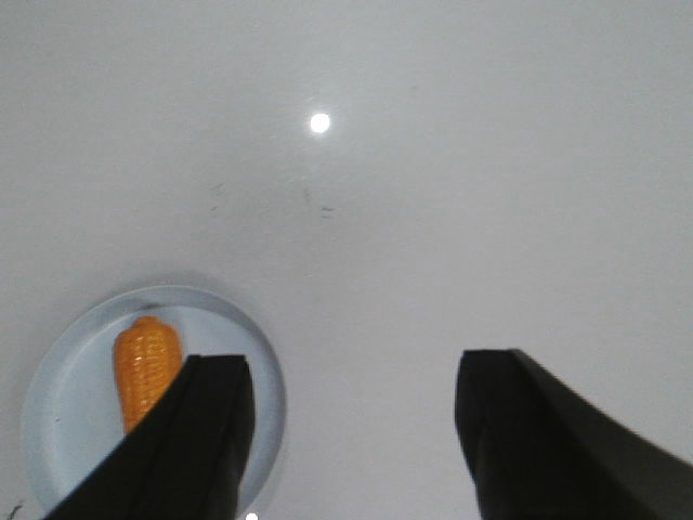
(1) For the log: distance between point (50, 505) and point (62, 367)?
Options: 48 millimetres | 322 millimetres | 91 millimetres | 171 millimetres
Solution: 91 millimetres
(2) Work out how far point (262, 403) is from the camera's viewpoint.
Options: 778 millimetres | 394 millimetres | 1537 millimetres
Solution: 394 millimetres
(3) Between point (345, 454) and point (262, 403), how far is it?
Options: 33 millimetres | 71 millimetres
Solution: 71 millimetres
(4) Estimate the distance between the camera and point (62, 367).
Options: 689 millimetres | 387 millimetres
Solution: 387 millimetres
(5) depth of point (50, 505)
Options: 200 millimetres | 110 millimetres | 61 millimetres | 363 millimetres
Solution: 363 millimetres
(6) What is the direct line distance between point (99, 411) and point (506, 309)?
Options: 182 millimetres | 314 millimetres | 544 millimetres | 105 millimetres
Solution: 314 millimetres
(7) Is it more than 230 millimetres from the camera to point (99, 411)?
Options: Yes | No
Solution: Yes
